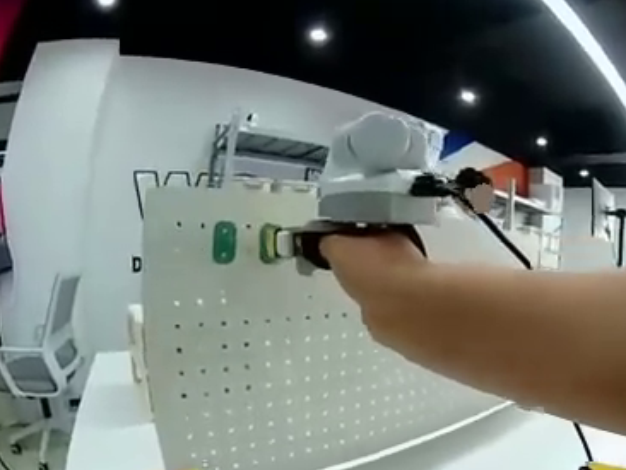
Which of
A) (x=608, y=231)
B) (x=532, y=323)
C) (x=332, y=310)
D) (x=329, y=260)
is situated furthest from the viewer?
(x=608, y=231)

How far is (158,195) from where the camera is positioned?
0.350 metres

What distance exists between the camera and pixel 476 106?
12.039 feet

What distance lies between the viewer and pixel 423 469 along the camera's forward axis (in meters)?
0.427

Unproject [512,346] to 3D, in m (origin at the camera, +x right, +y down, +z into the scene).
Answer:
(0.093, 0.051, 0.146)

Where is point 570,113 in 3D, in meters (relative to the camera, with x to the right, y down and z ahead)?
(2.838, -1.597, 3.278)

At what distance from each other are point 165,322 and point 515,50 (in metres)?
3.363

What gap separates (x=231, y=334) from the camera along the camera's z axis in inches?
15.07

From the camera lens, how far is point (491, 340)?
0.507 ft

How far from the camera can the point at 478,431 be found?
52.6cm

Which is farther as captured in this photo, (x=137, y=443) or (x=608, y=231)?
(x=608, y=231)

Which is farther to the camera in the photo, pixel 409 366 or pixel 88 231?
pixel 88 231

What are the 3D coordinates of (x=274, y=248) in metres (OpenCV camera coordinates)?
(-0.043, 0.014, 0.400)

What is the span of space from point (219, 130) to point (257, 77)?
0.599 metres

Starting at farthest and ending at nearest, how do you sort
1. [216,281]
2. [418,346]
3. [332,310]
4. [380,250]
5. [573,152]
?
[573,152], [332,310], [216,281], [380,250], [418,346]

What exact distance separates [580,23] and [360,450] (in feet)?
7.869

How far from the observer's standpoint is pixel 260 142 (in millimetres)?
2509

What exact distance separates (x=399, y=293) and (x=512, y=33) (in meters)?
3.128

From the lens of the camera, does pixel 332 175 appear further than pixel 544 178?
No

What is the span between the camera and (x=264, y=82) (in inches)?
115.90

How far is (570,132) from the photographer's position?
12.134 feet

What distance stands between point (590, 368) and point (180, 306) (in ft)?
1.174

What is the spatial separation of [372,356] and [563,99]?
4.017 m
